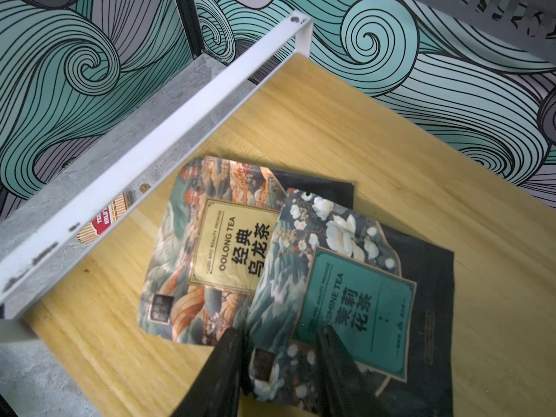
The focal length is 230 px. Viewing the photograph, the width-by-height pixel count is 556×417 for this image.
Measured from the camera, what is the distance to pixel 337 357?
0.254 ft

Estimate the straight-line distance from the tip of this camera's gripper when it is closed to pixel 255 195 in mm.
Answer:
59

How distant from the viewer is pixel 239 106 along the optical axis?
0.141 meters

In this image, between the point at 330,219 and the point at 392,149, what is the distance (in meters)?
0.064

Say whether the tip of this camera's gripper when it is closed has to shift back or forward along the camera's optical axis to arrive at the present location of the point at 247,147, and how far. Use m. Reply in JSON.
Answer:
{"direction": "forward", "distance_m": 0.034}

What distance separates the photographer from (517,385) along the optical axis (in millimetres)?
99

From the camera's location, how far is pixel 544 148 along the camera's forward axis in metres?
0.362

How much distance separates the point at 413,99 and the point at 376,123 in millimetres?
360

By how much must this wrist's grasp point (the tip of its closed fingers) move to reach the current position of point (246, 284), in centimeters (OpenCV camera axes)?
(-1.2, -2.0, 0.0)

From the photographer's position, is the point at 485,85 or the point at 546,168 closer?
the point at 485,85

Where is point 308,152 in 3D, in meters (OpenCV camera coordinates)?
(0.017, -0.029, 0.130)

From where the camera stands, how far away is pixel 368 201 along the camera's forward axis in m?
0.123

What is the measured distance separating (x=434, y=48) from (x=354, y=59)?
0.409ft

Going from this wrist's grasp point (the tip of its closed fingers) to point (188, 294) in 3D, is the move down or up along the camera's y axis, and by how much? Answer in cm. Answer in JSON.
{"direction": "up", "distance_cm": 1.7}

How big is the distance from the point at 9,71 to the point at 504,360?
0.654 m

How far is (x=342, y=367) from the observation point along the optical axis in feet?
0.242

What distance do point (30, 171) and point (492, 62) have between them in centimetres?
82.1

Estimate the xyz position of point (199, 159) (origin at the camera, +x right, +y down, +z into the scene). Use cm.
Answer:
(-4.1, -2.4, 12.2)

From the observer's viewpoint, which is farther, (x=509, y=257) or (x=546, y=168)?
(x=546, y=168)

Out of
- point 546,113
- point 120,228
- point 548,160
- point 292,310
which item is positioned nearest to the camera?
point 292,310

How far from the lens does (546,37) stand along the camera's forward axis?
0.171 metres

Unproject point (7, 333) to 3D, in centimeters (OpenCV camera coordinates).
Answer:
(-10.4, 4.5, 8.9)

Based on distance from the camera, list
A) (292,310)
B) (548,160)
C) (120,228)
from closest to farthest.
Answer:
(292,310), (120,228), (548,160)

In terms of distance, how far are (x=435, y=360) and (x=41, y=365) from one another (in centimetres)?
53.7

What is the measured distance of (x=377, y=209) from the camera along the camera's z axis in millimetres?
122

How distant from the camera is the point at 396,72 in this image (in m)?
0.402

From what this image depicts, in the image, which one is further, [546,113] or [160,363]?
[546,113]
